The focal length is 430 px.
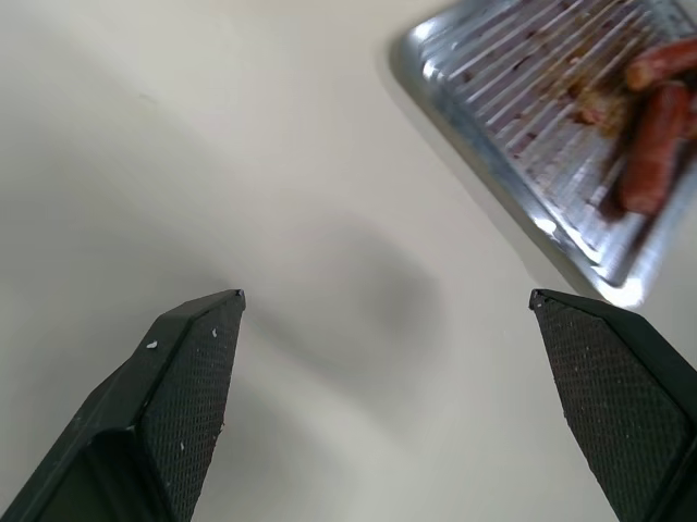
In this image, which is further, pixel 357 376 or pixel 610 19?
pixel 610 19

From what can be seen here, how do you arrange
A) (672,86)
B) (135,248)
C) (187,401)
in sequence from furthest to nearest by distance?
(672,86)
(135,248)
(187,401)

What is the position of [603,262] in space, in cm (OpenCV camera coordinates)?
(11.3, 0.0, 18.9)

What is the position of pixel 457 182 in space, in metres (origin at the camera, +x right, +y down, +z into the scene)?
(0.043, -0.031, 0.167)

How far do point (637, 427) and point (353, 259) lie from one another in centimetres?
8.7

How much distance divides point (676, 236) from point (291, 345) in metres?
0.214

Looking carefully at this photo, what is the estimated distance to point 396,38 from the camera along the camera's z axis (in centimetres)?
17.4

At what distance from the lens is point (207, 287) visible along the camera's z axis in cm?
11.5

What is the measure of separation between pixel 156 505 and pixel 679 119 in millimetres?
260

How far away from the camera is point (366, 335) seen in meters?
0.131

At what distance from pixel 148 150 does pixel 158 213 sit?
1.9cm

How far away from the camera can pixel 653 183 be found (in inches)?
7.53

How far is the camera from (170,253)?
0.372 feet

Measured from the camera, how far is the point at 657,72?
0.215 m

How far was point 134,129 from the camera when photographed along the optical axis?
0.120 meters

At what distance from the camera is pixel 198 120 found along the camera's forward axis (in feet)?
0.421

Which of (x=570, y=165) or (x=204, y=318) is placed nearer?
(x=204, y=318)

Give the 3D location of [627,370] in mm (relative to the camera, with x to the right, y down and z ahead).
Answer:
(44, 17, 67)

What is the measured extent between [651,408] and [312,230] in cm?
9.5

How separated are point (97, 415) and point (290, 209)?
0.276ft

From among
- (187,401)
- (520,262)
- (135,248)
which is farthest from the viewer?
(520,262)

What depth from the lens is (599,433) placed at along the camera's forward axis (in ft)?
0.244

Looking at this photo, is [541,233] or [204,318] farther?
[541,233]
